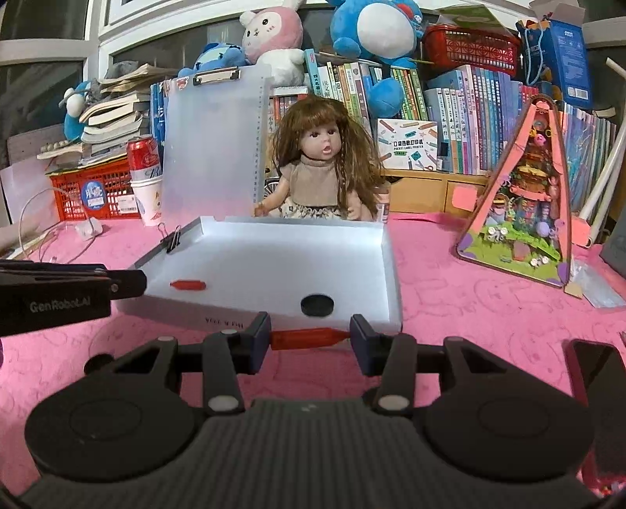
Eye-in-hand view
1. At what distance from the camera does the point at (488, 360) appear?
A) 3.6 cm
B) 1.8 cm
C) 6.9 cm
C)
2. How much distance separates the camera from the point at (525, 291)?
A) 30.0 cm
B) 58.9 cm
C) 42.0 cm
A)
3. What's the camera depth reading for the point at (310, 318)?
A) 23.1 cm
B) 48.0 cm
A)
